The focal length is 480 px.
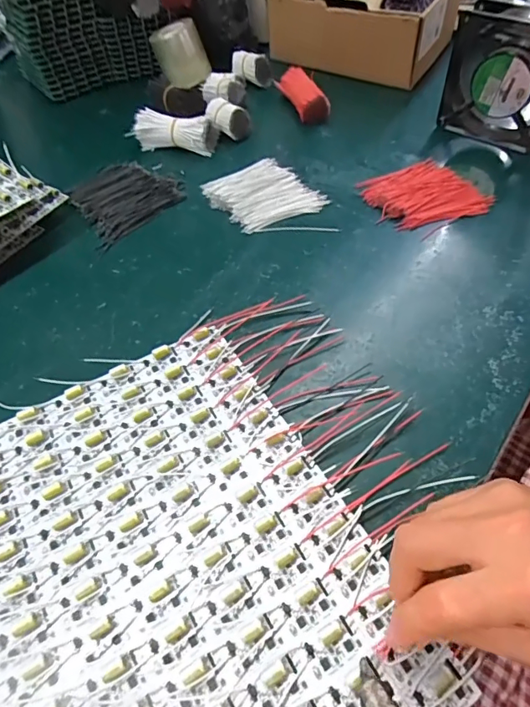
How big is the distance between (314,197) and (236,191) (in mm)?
81

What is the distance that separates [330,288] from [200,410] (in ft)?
0.517

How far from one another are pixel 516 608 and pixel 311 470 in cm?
14.4

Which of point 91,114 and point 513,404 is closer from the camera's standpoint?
point 513,404

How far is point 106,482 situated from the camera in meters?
0.311

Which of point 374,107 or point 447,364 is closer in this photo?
point 447,364

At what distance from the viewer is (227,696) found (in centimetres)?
24.0

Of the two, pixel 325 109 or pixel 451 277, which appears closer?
pixel 451 277

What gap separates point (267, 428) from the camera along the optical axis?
333 millimetres

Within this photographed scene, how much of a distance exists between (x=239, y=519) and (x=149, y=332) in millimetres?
177

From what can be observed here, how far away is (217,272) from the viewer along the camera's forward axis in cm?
43.5

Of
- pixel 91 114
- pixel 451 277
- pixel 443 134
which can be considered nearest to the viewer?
pixel 451 277

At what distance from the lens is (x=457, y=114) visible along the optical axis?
54.4 centimetres

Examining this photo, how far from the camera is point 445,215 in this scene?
18.22 inches

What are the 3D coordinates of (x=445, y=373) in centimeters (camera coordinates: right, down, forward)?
(13.5, 1.5, 35.4)

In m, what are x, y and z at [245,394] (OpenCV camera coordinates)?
(-0.014, 0.030, 0.347)

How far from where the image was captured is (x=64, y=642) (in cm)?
25.8

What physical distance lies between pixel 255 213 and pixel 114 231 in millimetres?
141

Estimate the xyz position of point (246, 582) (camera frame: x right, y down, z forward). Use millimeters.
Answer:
(-11, 131, 273)

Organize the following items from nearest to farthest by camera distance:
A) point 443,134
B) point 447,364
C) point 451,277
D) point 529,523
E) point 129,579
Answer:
point 529,523
point 129,579
point 447,364
point 451,277
point 443,134

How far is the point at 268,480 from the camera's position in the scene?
30.8 centimetres

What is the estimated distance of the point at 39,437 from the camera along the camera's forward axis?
1.082 ft

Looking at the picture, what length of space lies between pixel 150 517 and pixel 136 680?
84 millimetres
